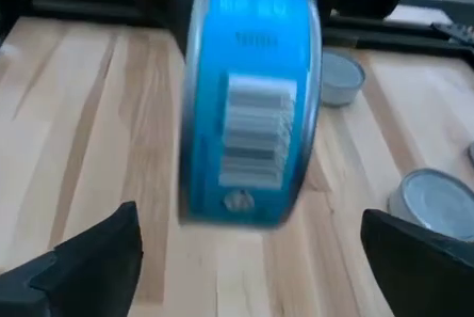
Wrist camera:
### If this photo were cut into a left photo and a right photo, which one, left or right, would the tuna tin at (435, 202) mostly be missing from?
left

### Which way should the camera pan to bring the tuna tin at (435, 202) to the centre of the view, left or right?
right

